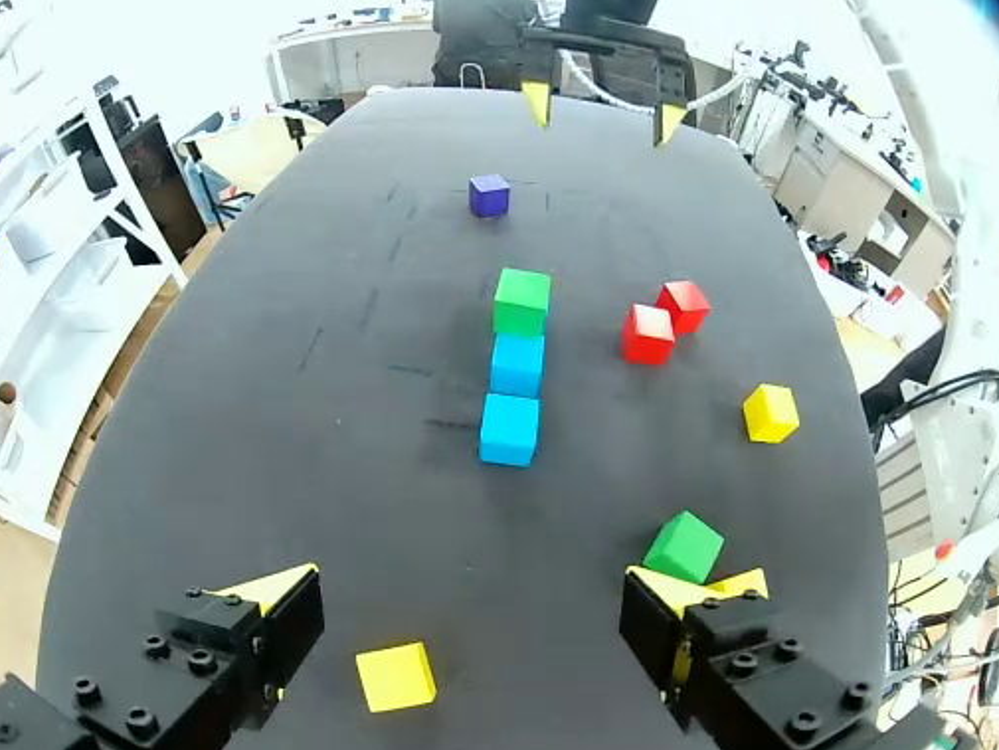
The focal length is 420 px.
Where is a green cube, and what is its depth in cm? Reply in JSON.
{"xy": [523, 291], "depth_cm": 23.5}
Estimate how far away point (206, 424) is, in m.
0.260
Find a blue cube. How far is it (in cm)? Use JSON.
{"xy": [511, 420], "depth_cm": 22.9}
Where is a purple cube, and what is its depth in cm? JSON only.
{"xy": [487, 192], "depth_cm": 34.2}
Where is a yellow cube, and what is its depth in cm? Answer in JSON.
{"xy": [396, 677], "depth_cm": 16.5}
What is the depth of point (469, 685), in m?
0.187
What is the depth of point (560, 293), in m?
0.317
